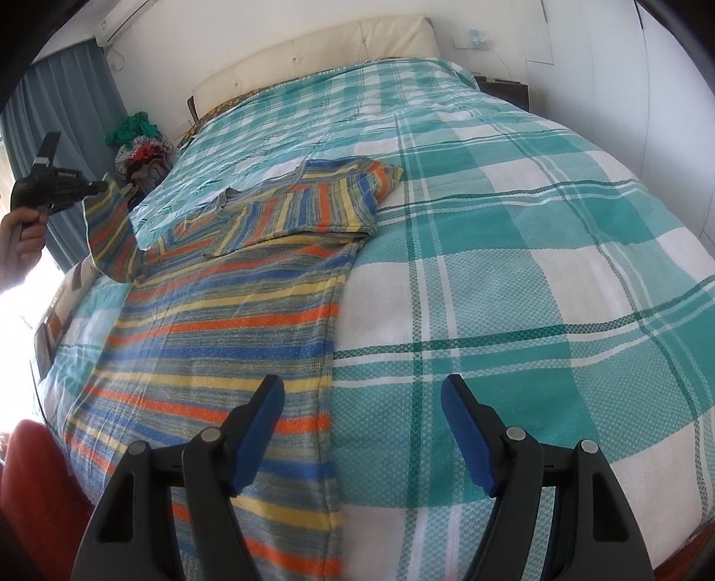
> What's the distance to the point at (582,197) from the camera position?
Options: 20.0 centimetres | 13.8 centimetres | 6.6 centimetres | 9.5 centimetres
20.0 centimetres
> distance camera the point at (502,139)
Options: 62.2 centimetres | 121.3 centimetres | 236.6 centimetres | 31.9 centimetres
31.9 centimetres
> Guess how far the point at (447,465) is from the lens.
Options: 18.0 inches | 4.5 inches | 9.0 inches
4.5 inches
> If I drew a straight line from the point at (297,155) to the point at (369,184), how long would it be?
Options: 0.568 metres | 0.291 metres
0.291 metres
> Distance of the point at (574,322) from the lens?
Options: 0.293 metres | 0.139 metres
0.139 metres
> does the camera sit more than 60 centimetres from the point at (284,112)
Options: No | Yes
Yes
